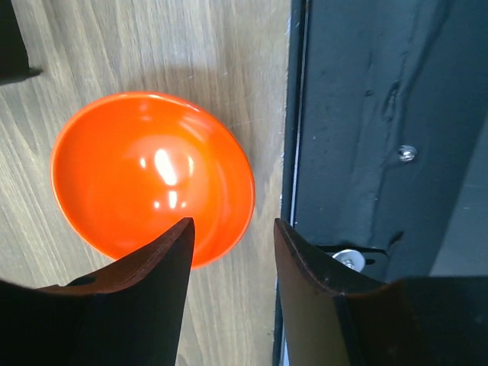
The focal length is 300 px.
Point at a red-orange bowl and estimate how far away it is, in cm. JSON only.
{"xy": [142, 160], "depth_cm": 18.9}
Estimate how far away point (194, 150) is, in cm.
18.8
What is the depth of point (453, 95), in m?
0.192
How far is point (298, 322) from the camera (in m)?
0.084
